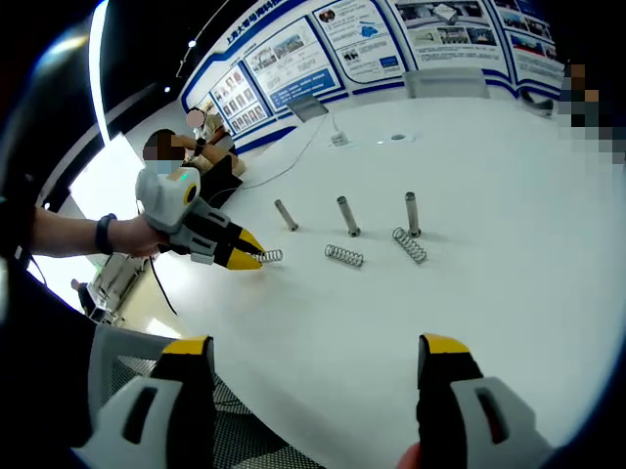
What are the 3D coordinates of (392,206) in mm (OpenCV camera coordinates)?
(109, -51, 279)

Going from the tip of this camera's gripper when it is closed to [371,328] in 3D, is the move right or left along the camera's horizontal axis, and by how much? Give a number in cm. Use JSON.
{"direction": "right", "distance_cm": 4.6}

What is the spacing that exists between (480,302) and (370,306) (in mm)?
112

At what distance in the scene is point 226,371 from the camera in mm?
195

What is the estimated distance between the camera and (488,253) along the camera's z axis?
6.46 inches

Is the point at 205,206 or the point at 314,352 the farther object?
the point at 205,206

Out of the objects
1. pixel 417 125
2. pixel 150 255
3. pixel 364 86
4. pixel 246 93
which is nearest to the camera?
pixel 150 255

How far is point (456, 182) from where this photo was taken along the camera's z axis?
0.840 ft

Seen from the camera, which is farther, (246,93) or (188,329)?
(246,93)

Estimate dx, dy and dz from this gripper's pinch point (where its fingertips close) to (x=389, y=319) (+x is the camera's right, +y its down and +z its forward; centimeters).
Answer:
(6.4, 1.1, 4.8)

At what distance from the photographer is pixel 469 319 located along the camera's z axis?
137mm

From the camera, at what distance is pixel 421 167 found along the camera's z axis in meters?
0.318

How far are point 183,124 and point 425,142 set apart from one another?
5098 millimetres

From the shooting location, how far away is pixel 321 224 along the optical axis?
318mm

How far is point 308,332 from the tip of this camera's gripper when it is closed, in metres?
0.081

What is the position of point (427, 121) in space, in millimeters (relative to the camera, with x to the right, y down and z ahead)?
(323, -353, 461)

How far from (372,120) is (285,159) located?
346 millimetres

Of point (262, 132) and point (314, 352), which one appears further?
point (262, 132)

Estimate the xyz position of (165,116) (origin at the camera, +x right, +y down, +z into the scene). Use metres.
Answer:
(-3.391, -2.822, 3.018)

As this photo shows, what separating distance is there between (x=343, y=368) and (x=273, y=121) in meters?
3.212

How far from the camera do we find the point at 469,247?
18.1cm

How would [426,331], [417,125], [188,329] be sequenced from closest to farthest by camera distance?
[426,331] < [188,329] < [417,125]

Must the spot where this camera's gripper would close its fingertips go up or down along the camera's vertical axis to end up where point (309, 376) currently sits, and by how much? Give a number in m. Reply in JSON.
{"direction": "down", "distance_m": 0.064}

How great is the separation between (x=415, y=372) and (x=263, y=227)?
1.130 feet

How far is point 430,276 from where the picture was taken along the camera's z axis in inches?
7.26

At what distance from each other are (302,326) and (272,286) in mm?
81

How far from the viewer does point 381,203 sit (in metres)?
0.293
